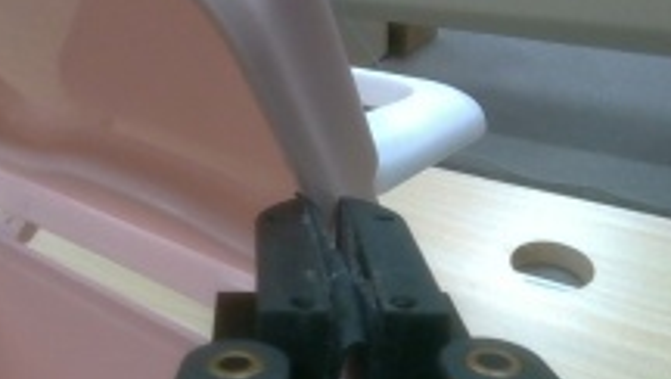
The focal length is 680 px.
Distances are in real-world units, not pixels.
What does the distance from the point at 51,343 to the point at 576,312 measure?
0.290 metres

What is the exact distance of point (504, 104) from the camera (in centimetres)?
201.7

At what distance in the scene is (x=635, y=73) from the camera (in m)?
2.158

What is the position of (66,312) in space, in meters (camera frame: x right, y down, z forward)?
(-0.111, 0.051, 0.266)

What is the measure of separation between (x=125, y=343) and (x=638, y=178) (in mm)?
1631

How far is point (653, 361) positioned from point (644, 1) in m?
1.255

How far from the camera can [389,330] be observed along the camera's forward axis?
7.5 cm

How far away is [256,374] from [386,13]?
5.466 ft

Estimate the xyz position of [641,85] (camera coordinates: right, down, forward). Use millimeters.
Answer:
(884, -303, 2090)

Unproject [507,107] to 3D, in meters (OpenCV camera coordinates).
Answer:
(0.481, -0.232, 1.992)

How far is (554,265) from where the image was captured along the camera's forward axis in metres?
0.465

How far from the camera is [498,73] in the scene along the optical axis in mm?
2186

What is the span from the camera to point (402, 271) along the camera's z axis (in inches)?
3.29

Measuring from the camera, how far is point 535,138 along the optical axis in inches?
72.69

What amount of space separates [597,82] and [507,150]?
1.665 feet

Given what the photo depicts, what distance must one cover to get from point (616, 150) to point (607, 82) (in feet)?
1.320

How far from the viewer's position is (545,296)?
41.9cm

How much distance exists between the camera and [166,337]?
9.49 inches
